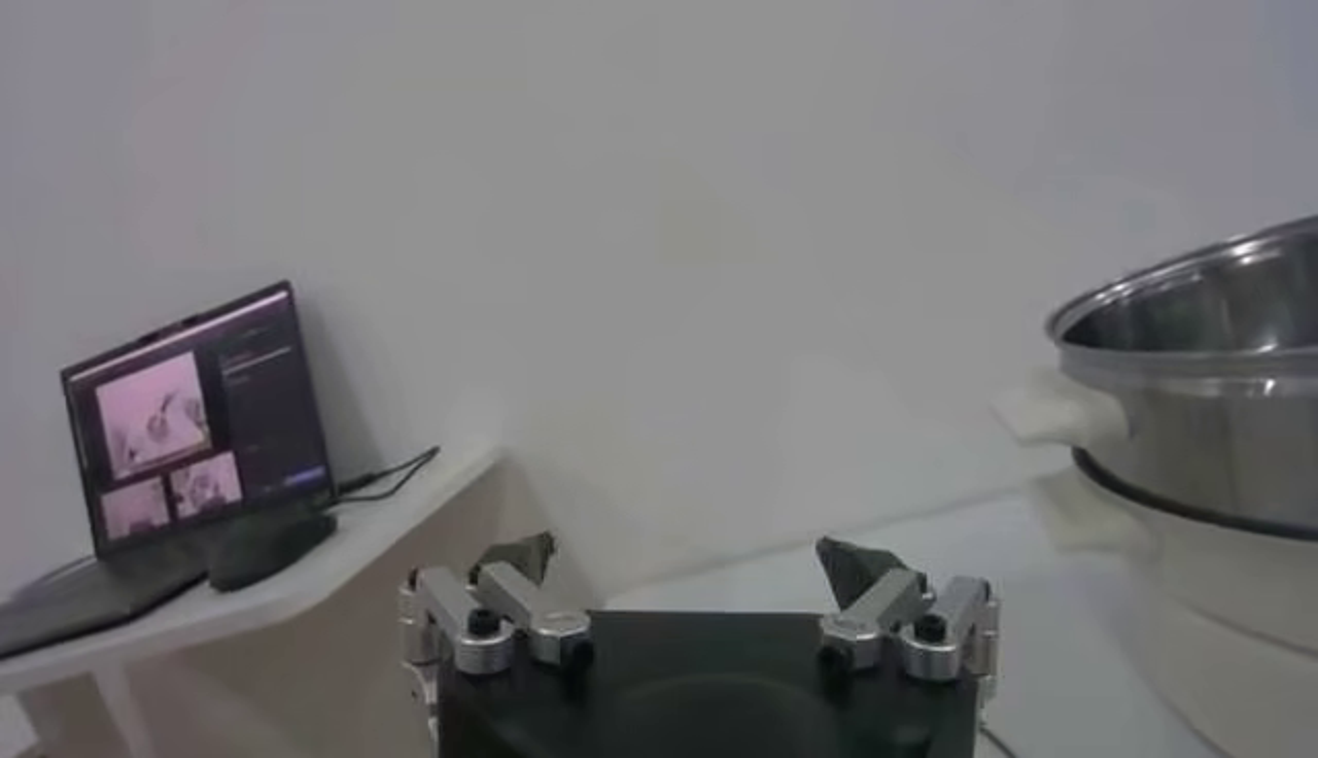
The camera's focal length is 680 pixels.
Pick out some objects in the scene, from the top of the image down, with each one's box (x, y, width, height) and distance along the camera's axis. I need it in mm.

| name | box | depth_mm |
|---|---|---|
| silver metal steamer pot | [997, 216, 321, 324] | 274 |
| white electric cooker | [993, 216, 325, 542] | 277 |
| black laptop | [0, 282, 334, 375] | 800 |
| black computer mouse | [208, 513, 130, 78] | 514 |

